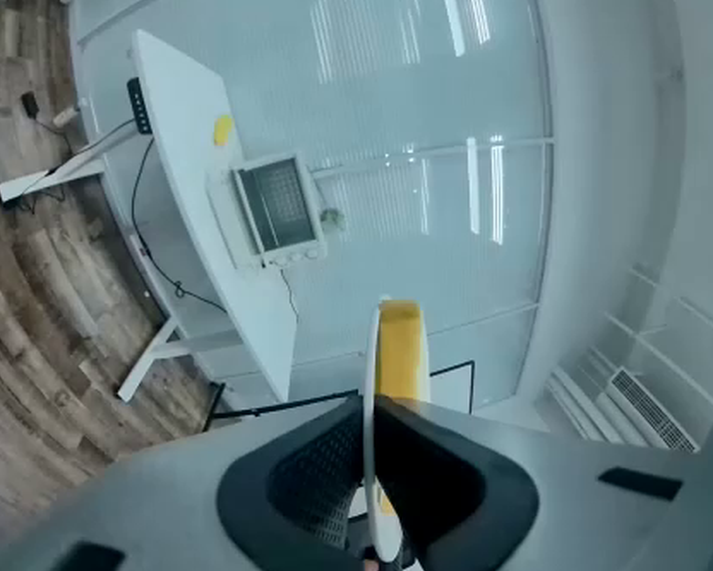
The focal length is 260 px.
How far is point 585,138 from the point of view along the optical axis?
113.9 cm

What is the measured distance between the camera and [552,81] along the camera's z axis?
978mm

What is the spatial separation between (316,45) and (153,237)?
1.266m

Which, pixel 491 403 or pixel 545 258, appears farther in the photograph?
pixel 491 403

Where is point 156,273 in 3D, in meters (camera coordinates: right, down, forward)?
(-1.160, -0.057, 1.288)

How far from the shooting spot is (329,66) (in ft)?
2.998

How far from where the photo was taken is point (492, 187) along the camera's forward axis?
4.181 feet

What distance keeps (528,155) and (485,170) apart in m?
0.307

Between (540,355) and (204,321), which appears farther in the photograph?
(540,355)

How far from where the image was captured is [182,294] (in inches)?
53.73

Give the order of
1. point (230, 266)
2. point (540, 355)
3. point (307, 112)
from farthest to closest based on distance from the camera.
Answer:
point (540, 355) → point (307, 112) → point (230, 266)

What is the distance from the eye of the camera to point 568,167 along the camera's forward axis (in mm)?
1228

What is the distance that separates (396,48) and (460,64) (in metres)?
0.324

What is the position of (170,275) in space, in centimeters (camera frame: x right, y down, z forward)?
(-107.0, -4.8, 130.5)

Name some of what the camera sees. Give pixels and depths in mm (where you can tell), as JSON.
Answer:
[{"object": "plate", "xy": [372, 379]}, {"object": "bread", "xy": [400, 348], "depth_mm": 119}]

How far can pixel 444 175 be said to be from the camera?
1.218 metres

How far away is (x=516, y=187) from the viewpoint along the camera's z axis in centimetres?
128.8

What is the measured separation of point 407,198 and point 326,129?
0.517 metres
